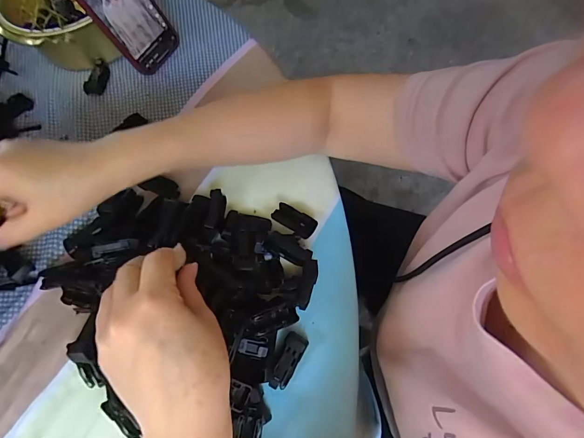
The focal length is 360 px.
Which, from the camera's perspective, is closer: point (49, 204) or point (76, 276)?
point (49, 204)

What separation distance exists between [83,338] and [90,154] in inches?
6.19

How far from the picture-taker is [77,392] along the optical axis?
1.037ft

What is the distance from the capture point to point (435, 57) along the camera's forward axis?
5.278 ft

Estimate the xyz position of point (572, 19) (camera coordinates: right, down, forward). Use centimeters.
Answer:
(119.8, -85.2, 151.9)

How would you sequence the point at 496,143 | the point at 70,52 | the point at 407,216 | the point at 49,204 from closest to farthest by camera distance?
1. the point at 496,143
2. the point at 49,204
3. the point at 70,52
4. the point at 407,216

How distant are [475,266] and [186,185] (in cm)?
29.0

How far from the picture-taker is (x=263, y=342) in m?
0.299

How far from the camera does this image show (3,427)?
1.013ft

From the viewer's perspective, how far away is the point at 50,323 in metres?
0.346

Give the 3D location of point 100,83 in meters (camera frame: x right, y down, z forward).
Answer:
(-0.250, -0.177, 0.464)

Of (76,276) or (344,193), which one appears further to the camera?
(344,193)

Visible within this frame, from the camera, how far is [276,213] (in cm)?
36.8

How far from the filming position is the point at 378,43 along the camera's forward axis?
5.128ft

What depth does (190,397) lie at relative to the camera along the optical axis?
194 millimetres

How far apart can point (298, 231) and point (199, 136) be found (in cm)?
13.2

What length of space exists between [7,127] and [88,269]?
0.234 m

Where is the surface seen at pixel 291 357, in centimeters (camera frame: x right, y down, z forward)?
(-0.1, 12.0, 30.9)

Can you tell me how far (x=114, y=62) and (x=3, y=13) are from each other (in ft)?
0.404

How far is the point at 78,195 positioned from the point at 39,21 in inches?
11.79

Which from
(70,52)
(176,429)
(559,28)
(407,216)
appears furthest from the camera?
(559,28)

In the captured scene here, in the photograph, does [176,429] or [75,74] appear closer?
[176,429]

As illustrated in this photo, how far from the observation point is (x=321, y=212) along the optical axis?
1.226 ft
